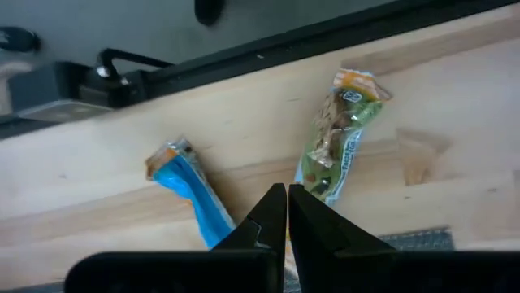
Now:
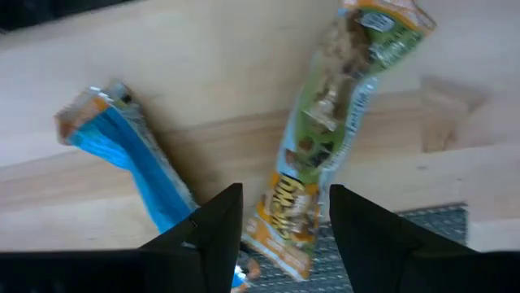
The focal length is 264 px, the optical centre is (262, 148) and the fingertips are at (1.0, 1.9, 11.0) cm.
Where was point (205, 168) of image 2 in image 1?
[239, 199]
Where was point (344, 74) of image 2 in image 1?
[333, 130]
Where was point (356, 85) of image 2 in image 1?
[345, 136]
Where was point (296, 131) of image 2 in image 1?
[303, 169]
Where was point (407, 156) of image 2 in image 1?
[393, 189]
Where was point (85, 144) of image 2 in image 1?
[162, 180]
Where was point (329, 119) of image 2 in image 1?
[326, 160]
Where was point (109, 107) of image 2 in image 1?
[177, 155]
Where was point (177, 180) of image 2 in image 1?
[221, 206]
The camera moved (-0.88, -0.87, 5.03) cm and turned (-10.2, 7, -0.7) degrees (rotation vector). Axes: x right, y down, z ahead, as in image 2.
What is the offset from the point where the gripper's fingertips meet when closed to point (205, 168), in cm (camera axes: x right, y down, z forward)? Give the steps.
In image 1: (239, 199)
Lens distortion: small
With the camera's turn undone = (239, 199) rotated by (10.2, -7, 0.7) degrees = (206, 151)
Shift in y = 151 - 168 = -17 px
Pixels from centre = 151 - 148 = 3 px
Depth = (focal length * move down - pixels from centre * move ahead) / shift = (264 * (-0.87) - 3 * 5.03) / (-17) = (-229.68 - 15.09) / (-17) = -244.77 / (-17) = 14.4 cm
Right of the camera = (x - centre x) * depth / focal length = (205 - 262) * 14.4 / 264 = -3.1 cm
Down from the camera = (y - centre y) * depth / focal length = (168 - 148) * 14.4 / 264 = 1.1 cm
Offset = (right, down, depth) - fingertips = (-3.1, 1.1, 14.4) - (1.0, 1.9, 11.0) = (-4.1, -0.8, 3.4) cm
Between the fingers? no
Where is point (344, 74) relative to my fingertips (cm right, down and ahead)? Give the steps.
In image 1: (333, 130)
Lens distortion: small
With the camera's turn undone = (333, 130) rotated by (10.2, -7, 0.7) degrees = (301, 83)
Shift in x = 301 - 344 = -43 px
Pixels from centre = 301 - 262 = 39 px
Depth = (focal length * move right - pixels from centre * move ahead) / shift = (264 * (-0.88) - 39 * 5.03) / (-43) = (-232.32 - 196.17) / (-43) = -428.49 / (-43) = 10.0 cm
Right of the camera = (x - centre x) * depth / focal length = (344 - 262) * 10.0 / 264 = 3.1 cm
Down from the camera = (y - centre y) * depth / focal length = (74 - 148) * 10.0 / 264 = -2.8 cm
Offset = (right, down, depth) - fingertips = (3.1, -2.8, 10.0) - (1.0, 1.9, 11.0) = (2.1, -4.7, -1.0) cm
Between the fingers? no
